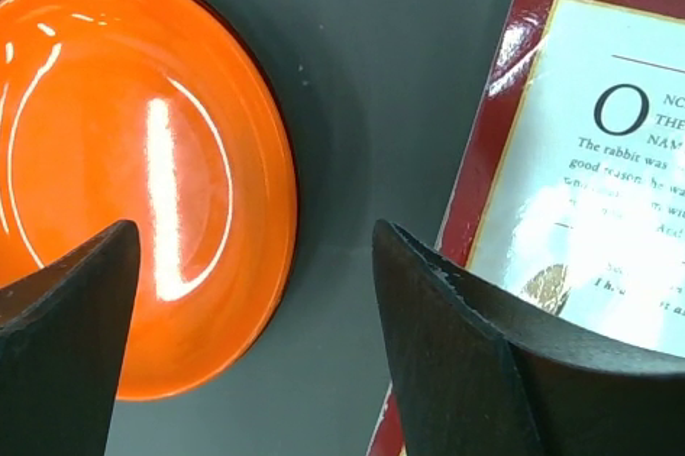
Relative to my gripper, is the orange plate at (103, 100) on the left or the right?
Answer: Left
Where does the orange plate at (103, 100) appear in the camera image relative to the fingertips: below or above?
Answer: Above
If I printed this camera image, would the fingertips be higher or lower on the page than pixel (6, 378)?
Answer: Higher
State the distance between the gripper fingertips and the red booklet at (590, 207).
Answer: ~8.9cm
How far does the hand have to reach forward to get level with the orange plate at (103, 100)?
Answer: ~6.7cm
